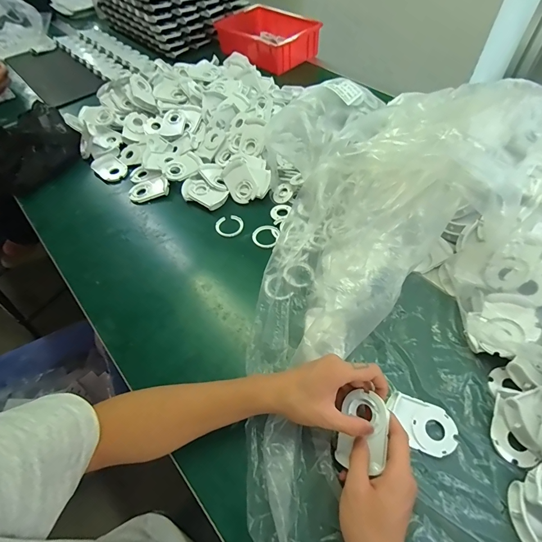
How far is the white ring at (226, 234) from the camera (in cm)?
62.2
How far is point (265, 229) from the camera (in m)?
0.606
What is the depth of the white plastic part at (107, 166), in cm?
73.8
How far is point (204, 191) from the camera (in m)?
0.652
